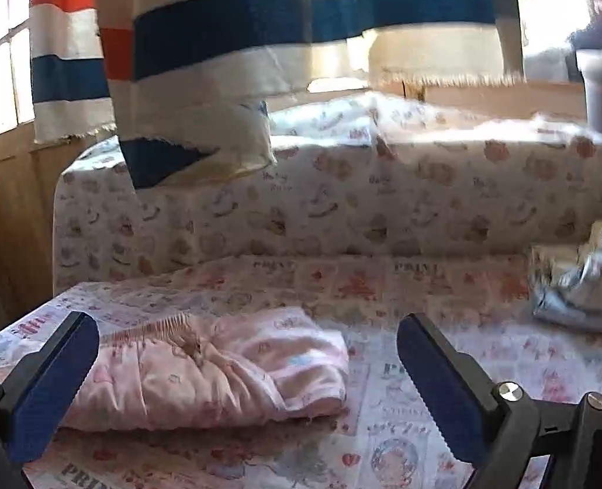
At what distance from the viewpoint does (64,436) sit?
7.41 inches

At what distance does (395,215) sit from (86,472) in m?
0.385

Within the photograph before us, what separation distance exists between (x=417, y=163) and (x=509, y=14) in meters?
0.198

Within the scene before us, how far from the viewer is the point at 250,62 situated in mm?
269

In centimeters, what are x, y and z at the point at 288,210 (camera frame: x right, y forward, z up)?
(-1.5, 43.9, 4.2)

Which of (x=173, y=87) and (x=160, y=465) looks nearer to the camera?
(x=160, y=465)

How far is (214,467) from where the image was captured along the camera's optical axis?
0.183 meters

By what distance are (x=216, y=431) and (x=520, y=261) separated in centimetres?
35.8

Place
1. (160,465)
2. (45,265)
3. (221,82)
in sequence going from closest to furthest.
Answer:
(160,465)
(221,82)
(45,265)

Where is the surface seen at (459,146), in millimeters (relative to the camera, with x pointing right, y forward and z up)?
(180, 364, 104)

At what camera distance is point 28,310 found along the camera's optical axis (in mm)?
1003

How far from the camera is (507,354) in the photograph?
240mm

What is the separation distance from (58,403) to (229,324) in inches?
8.69

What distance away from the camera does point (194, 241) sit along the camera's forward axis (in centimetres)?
48.0

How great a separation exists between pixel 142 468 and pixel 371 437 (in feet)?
0.467

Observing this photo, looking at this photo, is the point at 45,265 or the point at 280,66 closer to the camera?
the point at 280,66

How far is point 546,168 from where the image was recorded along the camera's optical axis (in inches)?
13.58

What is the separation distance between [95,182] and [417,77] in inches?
18.92

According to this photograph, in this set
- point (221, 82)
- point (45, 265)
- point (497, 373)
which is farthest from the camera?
point (45, 265)

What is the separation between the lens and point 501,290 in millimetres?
324

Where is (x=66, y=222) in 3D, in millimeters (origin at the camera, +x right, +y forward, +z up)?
(-410, 536, 31)

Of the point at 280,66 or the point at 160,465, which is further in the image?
the point at 280,66

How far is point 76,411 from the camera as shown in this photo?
178mm
